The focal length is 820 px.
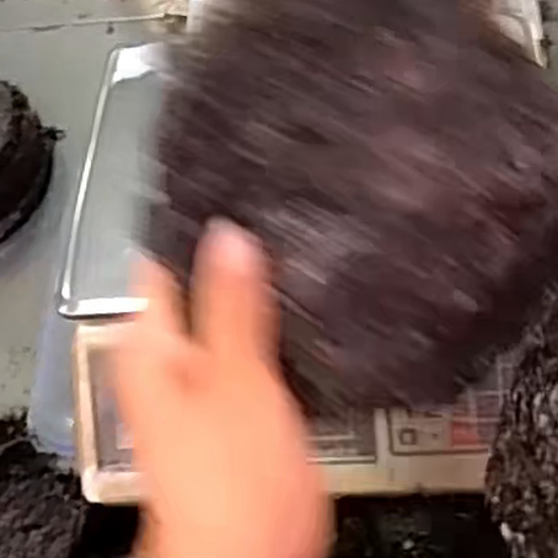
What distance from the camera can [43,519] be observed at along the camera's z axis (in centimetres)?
57.0

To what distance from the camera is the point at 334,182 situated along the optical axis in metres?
0.304

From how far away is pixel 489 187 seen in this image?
0.326 m

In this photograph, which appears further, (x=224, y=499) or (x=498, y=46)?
(x=498, y=46)

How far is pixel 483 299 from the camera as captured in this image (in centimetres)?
34.3

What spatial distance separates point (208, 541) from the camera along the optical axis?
0.917 ft

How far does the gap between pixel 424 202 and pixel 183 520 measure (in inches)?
5.54

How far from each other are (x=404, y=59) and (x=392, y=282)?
3.38 inches

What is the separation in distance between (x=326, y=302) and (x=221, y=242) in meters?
0.045

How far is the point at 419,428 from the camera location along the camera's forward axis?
20.94 inches

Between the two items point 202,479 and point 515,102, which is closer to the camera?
point 202,479

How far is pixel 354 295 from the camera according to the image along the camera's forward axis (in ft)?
1.035

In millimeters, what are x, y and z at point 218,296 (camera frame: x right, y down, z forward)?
(-21, 6, 306)

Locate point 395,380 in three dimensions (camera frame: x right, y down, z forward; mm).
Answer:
(47, 40, 332)

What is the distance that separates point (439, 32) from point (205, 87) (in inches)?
3.69

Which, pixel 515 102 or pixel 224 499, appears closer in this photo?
pixel 224 499

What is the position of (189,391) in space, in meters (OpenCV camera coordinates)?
(-0.029, 0.036, 0.286)

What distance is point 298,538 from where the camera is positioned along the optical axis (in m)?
0.296

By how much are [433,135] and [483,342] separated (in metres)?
0.095

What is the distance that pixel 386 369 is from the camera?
1.078ft

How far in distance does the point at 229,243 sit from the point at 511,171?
0.390 ft
